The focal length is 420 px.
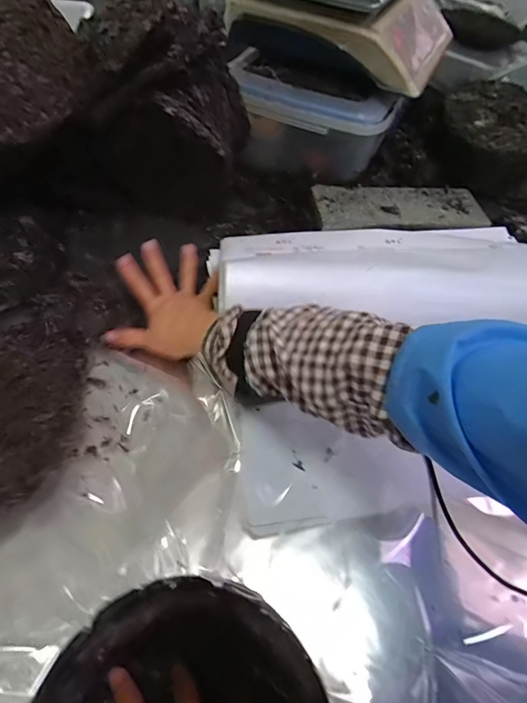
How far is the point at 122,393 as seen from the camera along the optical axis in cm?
48.2

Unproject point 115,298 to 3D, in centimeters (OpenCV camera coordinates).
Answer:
(-20.2, -7.3, 56.8)

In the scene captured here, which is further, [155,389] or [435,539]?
[155,389]

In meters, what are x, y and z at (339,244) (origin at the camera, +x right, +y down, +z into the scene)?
(0.114, -0.162, 0.616)

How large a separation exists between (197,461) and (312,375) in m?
0.184

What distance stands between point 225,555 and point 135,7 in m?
0.610

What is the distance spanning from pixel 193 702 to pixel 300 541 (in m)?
0.163

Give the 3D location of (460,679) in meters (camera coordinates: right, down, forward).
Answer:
(0.155, 0.257, 0.343)

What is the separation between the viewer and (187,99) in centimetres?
55.4

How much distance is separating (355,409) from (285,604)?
0.206m

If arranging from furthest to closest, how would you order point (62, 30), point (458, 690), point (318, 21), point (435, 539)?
point (318, 21)
point (62, 30)
point (435, 539)
point (458, 690)

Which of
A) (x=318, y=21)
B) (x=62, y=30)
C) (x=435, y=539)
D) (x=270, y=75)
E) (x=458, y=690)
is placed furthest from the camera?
(x=270, y=75)

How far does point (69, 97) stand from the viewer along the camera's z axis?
469 mm

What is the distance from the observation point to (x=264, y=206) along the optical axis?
69.7 cm

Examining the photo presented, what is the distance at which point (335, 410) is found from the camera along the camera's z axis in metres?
0.350

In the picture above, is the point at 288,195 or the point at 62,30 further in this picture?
the point at 288,195

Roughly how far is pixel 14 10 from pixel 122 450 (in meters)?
0.490

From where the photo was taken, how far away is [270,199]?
70.2 cm

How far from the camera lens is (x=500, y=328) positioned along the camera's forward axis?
274 millimetres

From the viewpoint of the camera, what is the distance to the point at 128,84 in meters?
0.465

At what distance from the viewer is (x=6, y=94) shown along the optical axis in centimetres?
44.8

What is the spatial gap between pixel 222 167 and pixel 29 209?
0.279 metres

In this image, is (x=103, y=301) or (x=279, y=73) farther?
(x=279, y=73)
